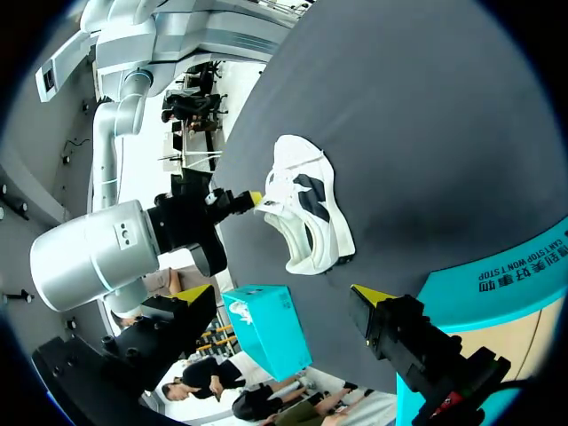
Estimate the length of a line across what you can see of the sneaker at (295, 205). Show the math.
True size ~ 13.1 cm
Edge pixels: (265, 214), (334, 195)
Size in pixels = sqrt((334 - 265)**2 + (214 - 195)**2) = 72 px
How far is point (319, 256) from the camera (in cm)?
30.2
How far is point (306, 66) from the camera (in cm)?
32.9
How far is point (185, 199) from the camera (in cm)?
21.3
